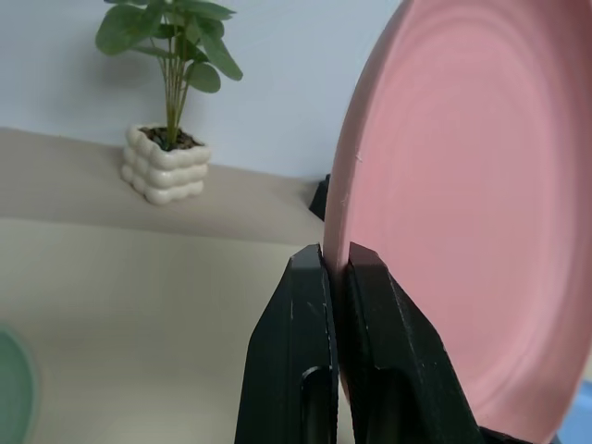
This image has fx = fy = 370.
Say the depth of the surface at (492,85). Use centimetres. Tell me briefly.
Measured from the camera, the surface at (492,85) is 14.7 centimetres away.

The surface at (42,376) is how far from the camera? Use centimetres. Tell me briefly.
The surface at (42,376) appears at a camera distance of 25.7 centimetres.

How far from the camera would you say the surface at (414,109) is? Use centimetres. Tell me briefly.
Along the camera's viewing axis, the surface at (414,109) is 12.3 centimetres out.

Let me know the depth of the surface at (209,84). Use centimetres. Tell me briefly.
The surface at (209,84) has a depth from the camera of 46.2 centimetres.

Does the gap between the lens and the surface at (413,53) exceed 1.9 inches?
yes

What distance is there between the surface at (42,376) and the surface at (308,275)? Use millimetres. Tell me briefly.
Straight-line distance, the surface at (42,376) to the surface at (308,275): 273 millimetres.

